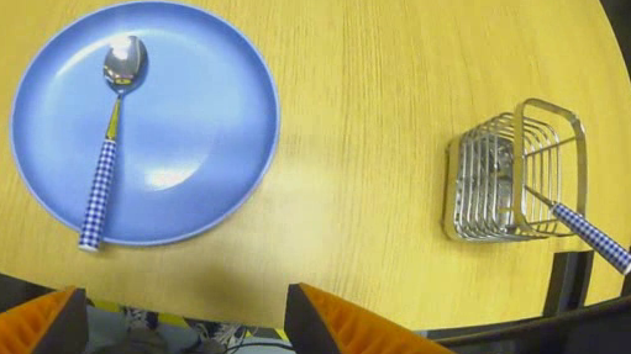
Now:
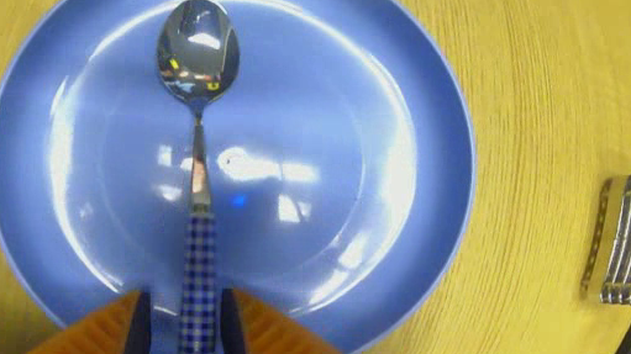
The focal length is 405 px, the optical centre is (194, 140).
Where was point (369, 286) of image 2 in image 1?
[220, 194]
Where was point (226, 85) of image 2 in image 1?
[138, 83]
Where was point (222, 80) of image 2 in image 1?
[134, 79]
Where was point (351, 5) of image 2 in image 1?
[212, 34]
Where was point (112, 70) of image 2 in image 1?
[78, 79]
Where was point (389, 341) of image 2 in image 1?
[250, 242]
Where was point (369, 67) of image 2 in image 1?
[223, 69]
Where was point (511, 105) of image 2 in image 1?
[341, 87]
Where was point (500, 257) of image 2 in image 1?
[337, 189]
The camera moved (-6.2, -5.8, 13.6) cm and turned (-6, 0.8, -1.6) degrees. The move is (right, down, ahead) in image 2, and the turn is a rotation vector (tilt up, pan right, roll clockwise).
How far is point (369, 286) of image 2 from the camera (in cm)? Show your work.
Match in image 1: (220, 194)
Lens distortion: too large to triangulate
Depth ~ 15.3 cm
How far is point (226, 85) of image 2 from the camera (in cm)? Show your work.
Match in image 1: (138, 83)
Lens distortion: too large to triangulate
Depth ~ 17.4 cm
